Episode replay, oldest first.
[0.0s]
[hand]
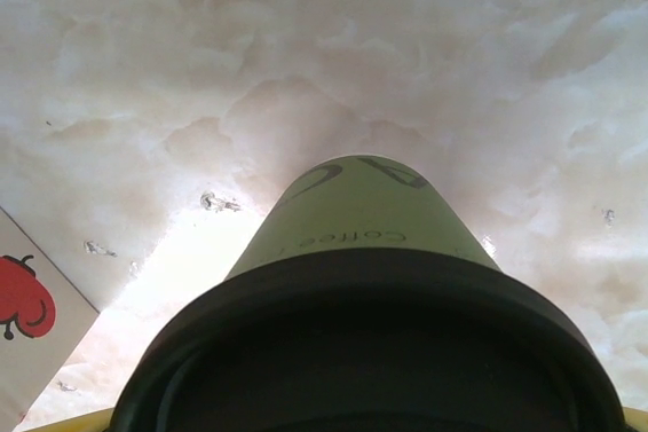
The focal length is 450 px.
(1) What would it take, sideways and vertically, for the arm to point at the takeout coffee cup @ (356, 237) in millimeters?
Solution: Left by 2 millimetres, up by 42 millimetres
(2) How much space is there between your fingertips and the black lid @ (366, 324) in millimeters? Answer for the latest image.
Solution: ~40 millimetres
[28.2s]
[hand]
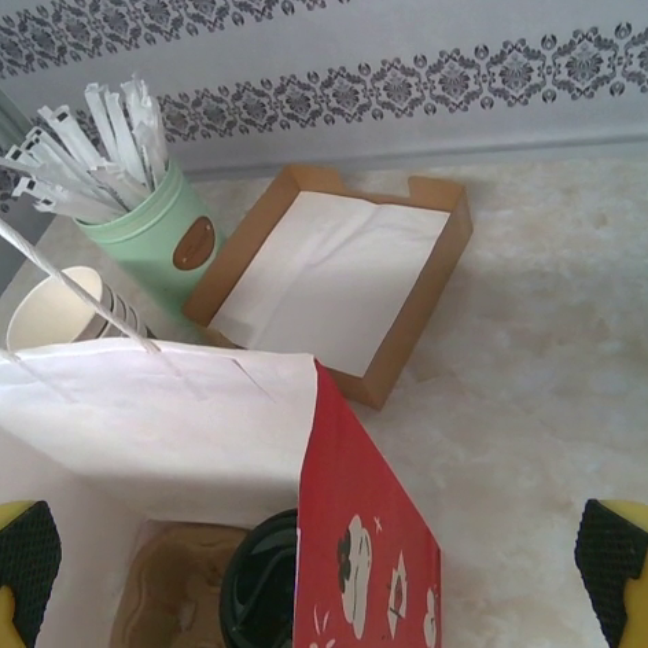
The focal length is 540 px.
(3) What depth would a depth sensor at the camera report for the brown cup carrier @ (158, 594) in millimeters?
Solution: ~386 millimetres
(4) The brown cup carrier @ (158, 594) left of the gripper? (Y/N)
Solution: Y
